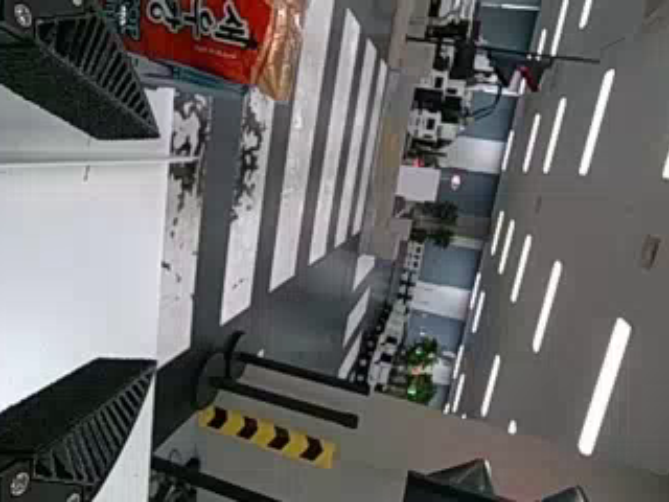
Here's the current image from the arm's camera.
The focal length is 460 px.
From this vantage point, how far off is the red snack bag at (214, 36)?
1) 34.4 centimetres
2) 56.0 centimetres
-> 1) 34.4 centimetres
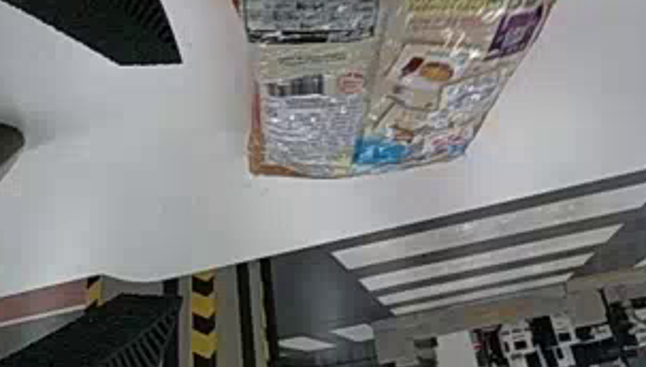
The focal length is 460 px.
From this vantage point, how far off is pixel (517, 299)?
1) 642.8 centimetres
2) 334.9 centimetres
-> 1) 642.8 centimetres
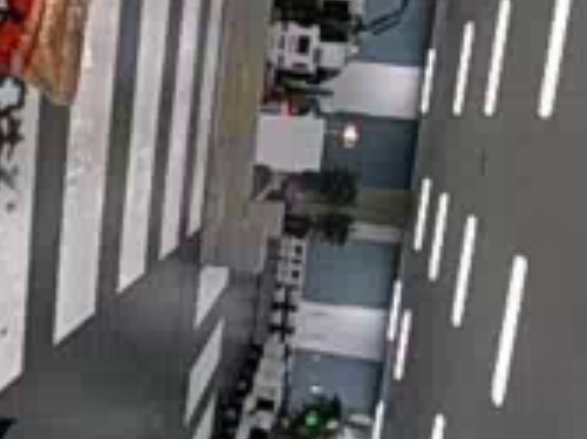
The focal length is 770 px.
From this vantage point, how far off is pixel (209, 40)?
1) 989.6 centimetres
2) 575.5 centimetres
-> 2) 575.5 centimetres
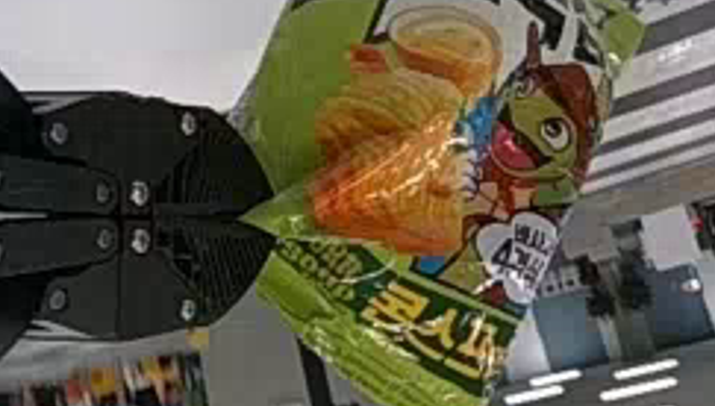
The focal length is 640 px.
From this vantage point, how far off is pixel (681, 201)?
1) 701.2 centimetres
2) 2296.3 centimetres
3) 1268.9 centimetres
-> 1) 701.2 centimetres
